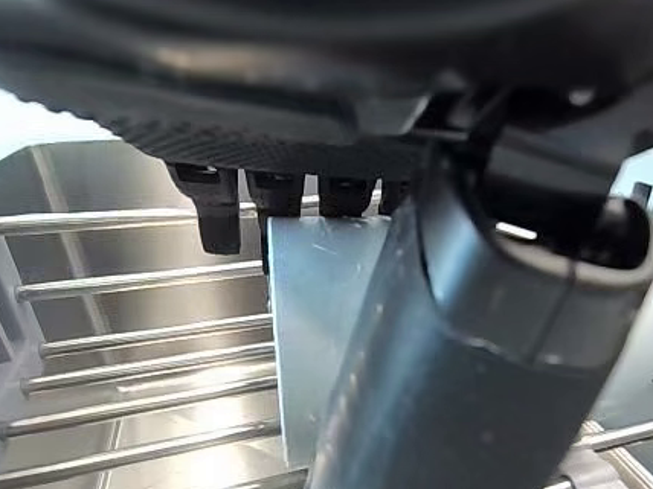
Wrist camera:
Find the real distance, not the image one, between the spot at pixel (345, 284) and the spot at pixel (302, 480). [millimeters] 67 millimeters or so.
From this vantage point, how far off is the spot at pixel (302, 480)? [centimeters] Somewhere near 13.5 centimeters.
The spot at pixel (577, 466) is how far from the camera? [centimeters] Somewhere near 12.8 centimeters.
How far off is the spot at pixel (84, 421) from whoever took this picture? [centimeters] Its depth is about 17.5 centimeters.
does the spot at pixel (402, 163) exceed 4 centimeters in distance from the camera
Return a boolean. true
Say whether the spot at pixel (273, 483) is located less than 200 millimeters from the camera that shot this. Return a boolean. true
